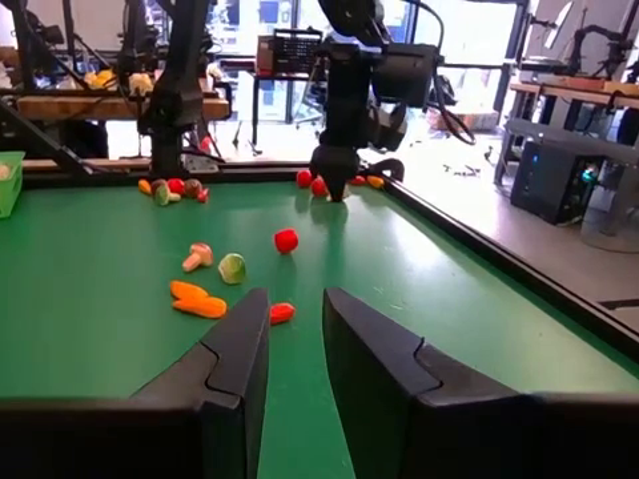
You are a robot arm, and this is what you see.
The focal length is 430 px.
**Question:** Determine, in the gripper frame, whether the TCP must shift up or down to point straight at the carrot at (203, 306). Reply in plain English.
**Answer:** In the gripper's own frame, the vertical direction toward the carrot at (203, 306) is down.

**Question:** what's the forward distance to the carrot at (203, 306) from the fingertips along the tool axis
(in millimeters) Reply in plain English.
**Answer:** In the pointing direction, the distance still to close between the jaws and the carrot at (203, 306) is 248mm.

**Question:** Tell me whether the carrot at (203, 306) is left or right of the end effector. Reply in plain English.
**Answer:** For alignment with the carrot at (203, 306), the direction of travel is left.

